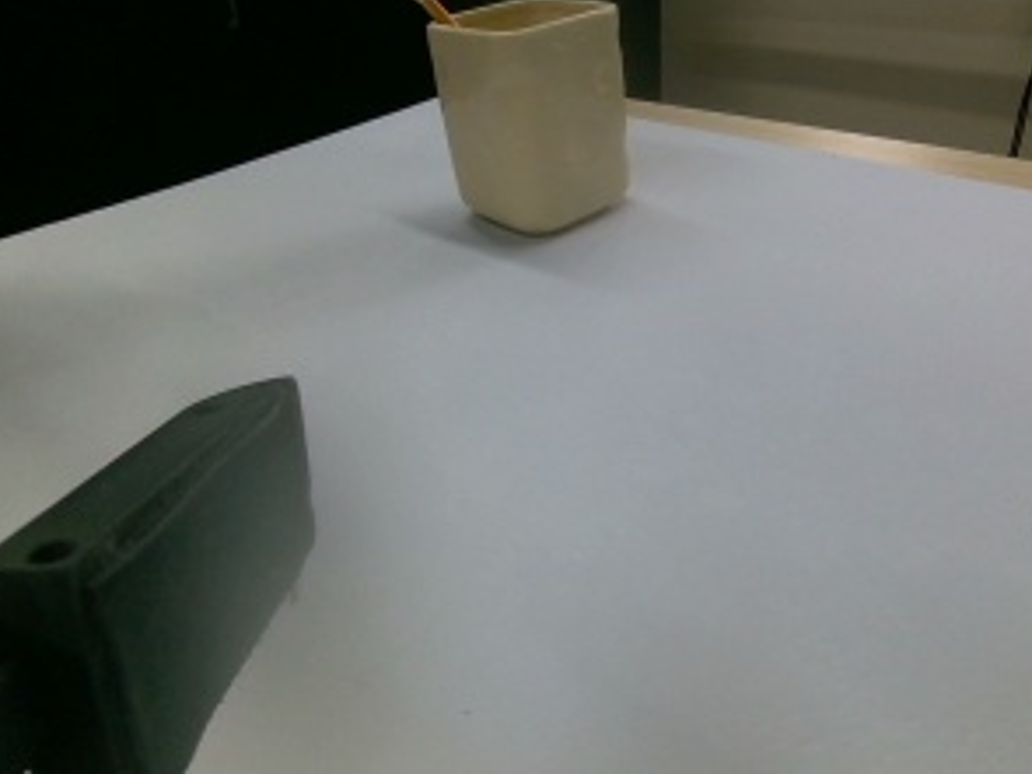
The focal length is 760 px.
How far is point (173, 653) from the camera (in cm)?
6.4
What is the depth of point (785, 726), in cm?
17.9
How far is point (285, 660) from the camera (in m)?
0.209
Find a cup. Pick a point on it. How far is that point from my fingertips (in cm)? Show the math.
Where the fingertips would meet: pixel (663, 410), depth ≈ 11.2 cm
Cup: pixel (529, 82), depth ≈ 37.2 cm
Forward = object depth − fingertip depth = 37.2 − 11.2 = 26.0 cm
Right of the fingertips ≈ -4.4 cm
Down from the fingertips ≈ -14.2 cm
Total distance = √(forward² + right² + down²) = √(26.0² + (-4.4)² + (-14.2)²) = 29.9 cm
